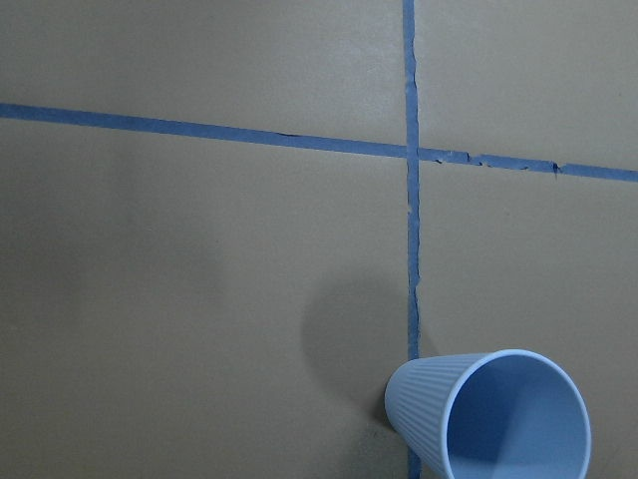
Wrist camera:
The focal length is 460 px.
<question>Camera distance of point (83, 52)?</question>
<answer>Depth: 0.308 m.</answer>
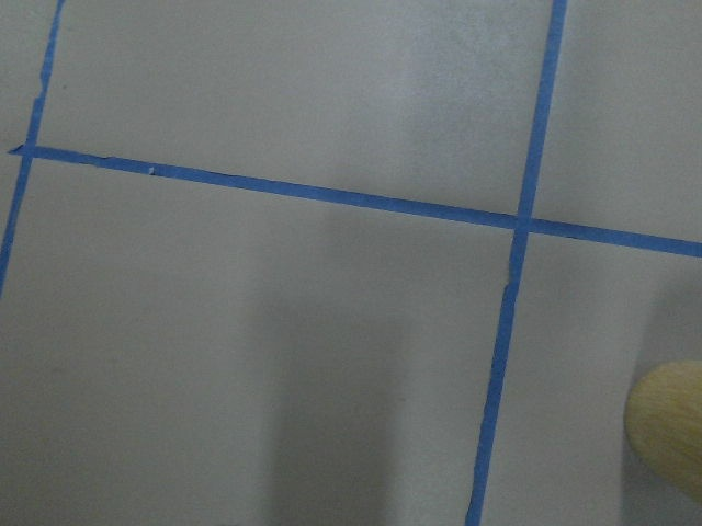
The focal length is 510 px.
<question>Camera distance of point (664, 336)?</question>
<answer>Depth: 0.346 m.</answer>
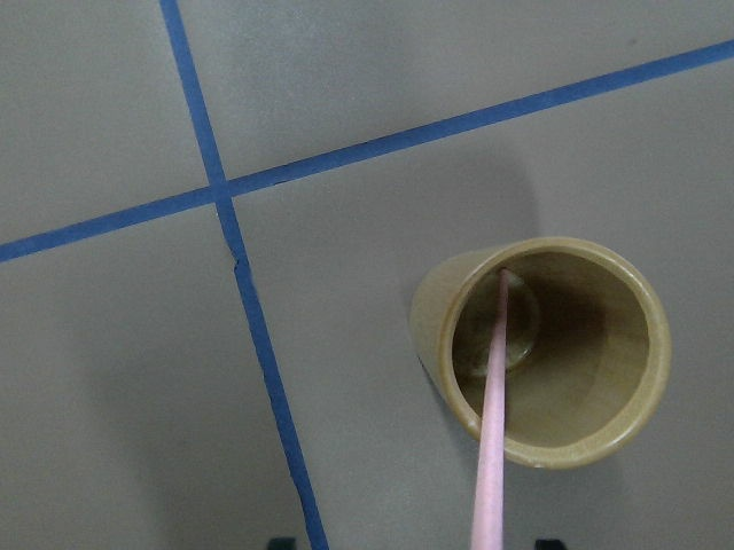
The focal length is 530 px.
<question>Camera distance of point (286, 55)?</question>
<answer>Depth: 0.315 m.</answer>
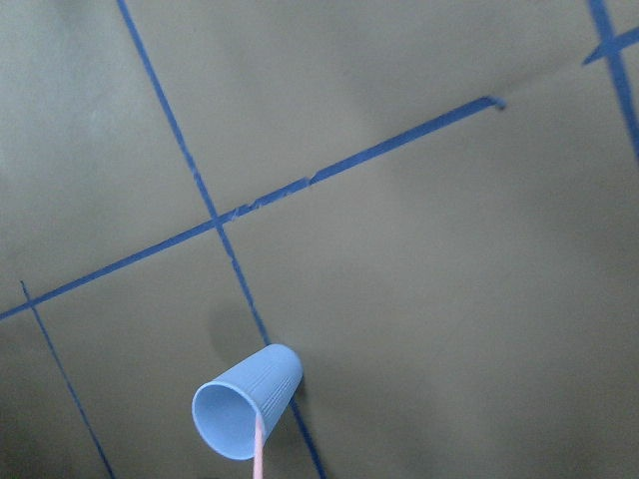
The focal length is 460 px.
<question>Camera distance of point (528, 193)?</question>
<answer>Depth: 0.378 m.</answer>
